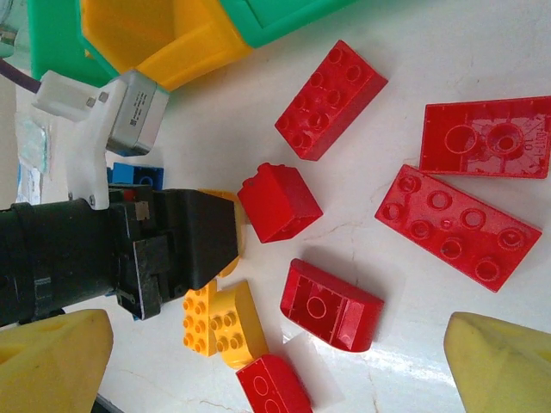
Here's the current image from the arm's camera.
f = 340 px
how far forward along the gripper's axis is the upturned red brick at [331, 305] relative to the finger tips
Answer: Close to 7.9 centimeters.
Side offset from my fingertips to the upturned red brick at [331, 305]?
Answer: Close to 3.0 centimeters right.
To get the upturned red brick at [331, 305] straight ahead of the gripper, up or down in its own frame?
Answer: Shift down.
